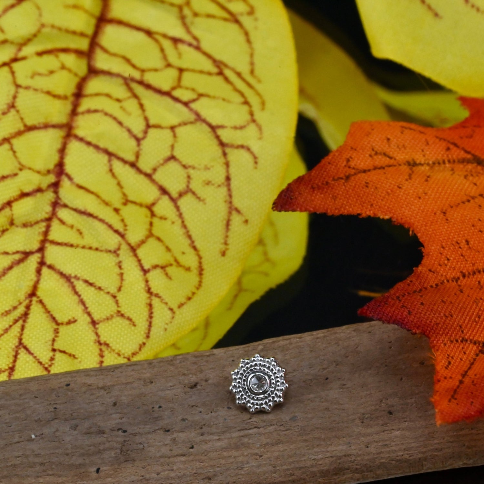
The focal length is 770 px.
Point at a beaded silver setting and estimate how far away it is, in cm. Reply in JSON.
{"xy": [258, 384], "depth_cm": 10.5}
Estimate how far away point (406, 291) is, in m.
0.102
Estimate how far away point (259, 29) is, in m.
0.116
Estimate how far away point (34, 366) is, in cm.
10.6
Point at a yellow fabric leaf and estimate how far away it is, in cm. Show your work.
Location: (255, 272)
Edges: (178, 354), (304, 166)
Span in pixels = sqrt((304 - 178)^2 + (354 - 166)^2) = 226 px
True span ≈ 3.4 cm
Depth = focal length * true span / span in pixels = 770 * 3.4 / 226 = 11.6 cm
